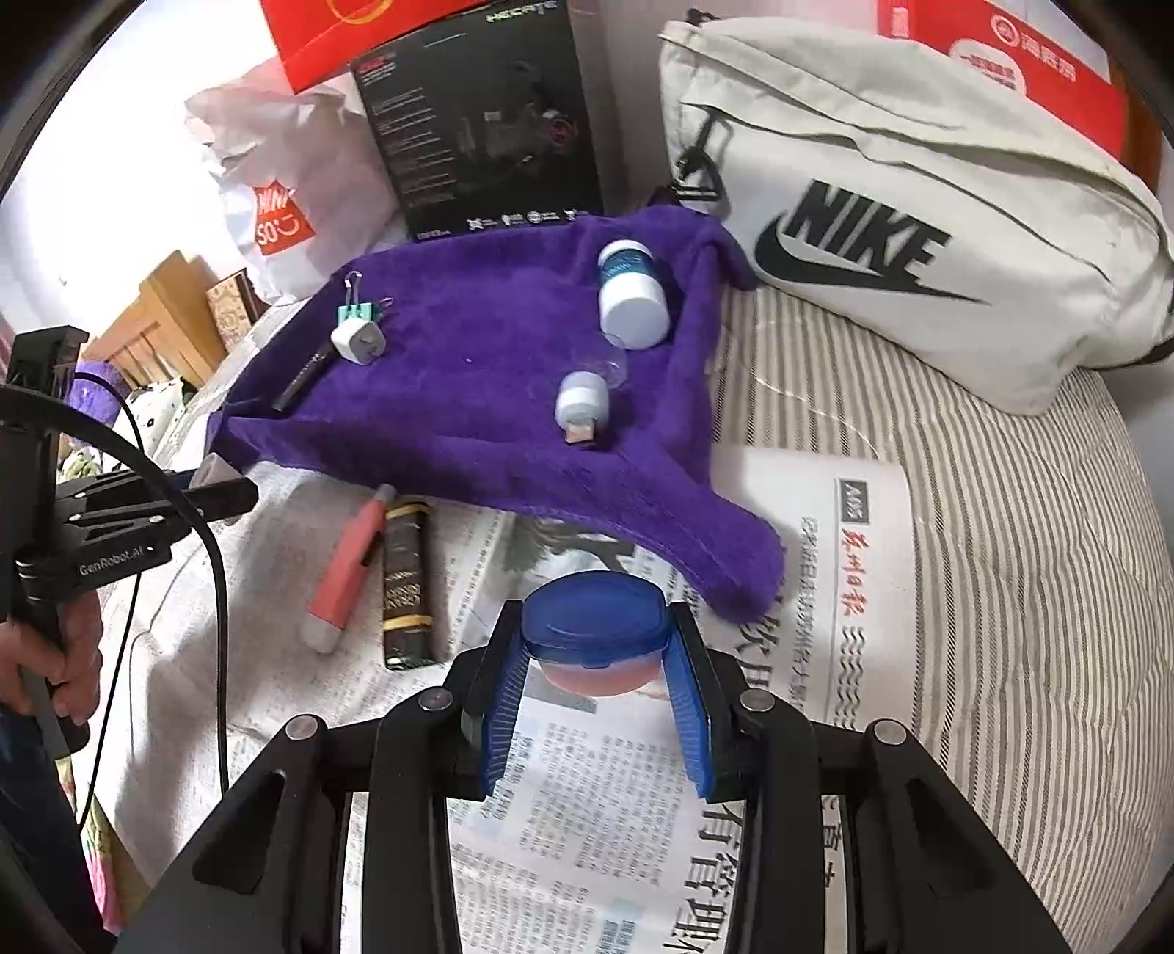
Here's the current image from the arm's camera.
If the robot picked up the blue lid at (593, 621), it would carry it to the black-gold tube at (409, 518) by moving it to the left in the frame.
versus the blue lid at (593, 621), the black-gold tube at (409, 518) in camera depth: farther
